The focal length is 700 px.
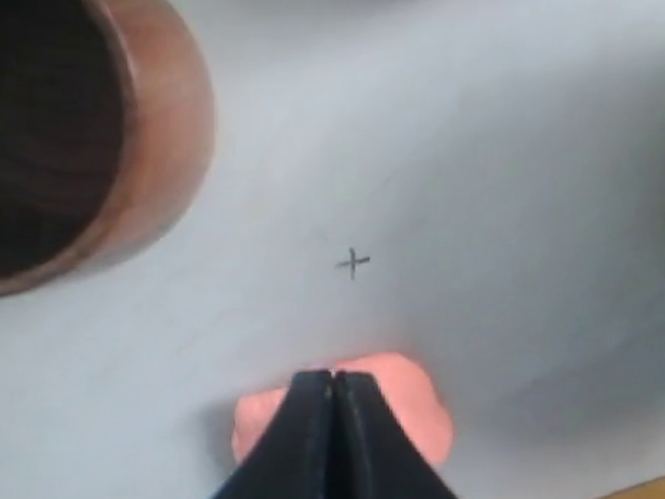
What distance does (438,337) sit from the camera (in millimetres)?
204

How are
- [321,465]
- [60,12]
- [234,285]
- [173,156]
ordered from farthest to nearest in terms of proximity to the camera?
[234,285] > [60,12] > [173,156] > [321,465]

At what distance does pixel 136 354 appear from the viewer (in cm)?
20.5

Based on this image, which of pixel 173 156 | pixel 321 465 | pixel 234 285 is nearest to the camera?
pixel 321 465

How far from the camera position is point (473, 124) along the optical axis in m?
0.192

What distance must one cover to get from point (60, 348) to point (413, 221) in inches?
4.24

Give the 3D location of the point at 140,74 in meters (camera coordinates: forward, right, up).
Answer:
(0.118, -0.032, 0.029)

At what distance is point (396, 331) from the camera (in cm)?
20.4

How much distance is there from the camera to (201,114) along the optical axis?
0.162 meters

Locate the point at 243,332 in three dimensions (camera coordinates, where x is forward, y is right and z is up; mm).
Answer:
(204, -26, -24)

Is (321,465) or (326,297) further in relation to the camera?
(326,297)

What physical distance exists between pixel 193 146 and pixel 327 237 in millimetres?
56

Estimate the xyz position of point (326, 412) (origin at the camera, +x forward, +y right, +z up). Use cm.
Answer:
(9.9, -0.1, -2.3)

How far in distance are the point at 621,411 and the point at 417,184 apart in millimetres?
91

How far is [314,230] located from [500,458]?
89 millimetres

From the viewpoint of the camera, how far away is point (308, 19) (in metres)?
0.186

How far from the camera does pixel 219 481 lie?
0.213 meters

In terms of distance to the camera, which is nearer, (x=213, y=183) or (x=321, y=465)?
(x=321, y=465)

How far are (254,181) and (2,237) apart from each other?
6.5cm

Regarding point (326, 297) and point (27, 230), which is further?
point (326, 297)

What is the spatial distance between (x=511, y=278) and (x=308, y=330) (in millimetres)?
60

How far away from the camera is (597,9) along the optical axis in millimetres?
186

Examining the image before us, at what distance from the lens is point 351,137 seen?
7.58 inches
